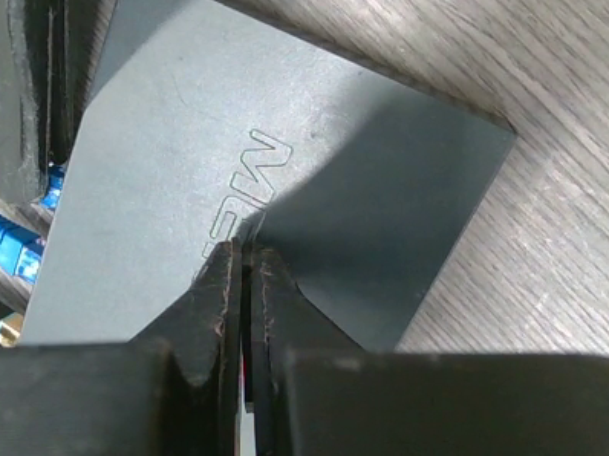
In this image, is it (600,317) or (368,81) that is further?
(600,317)

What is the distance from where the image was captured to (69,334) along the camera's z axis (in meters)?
0.17

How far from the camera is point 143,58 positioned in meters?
0.14

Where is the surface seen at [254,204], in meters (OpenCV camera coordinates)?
(-0.012, -0.006, 0.147)

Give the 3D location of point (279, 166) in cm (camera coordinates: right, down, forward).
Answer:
(-0.6, -1.5, 14.3)

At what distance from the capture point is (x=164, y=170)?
15.0 centimetres

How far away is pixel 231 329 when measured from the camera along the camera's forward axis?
3.67 inches

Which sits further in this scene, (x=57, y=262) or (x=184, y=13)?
(x=57, y=262)

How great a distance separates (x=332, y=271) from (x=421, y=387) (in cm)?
11.3

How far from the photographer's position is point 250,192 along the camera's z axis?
0.15 metres

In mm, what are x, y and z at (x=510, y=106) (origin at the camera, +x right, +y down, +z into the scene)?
(51, -30, 151)

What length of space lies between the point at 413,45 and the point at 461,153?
0.117 ft

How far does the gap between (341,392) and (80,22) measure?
0.17 meters

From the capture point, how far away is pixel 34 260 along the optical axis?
181 mm

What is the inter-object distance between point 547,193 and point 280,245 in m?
0.07

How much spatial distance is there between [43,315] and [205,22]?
98mm

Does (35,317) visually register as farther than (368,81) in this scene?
Yes

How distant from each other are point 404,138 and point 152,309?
8.1 cm

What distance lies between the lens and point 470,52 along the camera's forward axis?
0.15 meters

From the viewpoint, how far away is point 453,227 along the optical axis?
0.14m

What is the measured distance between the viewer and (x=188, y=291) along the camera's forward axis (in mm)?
109
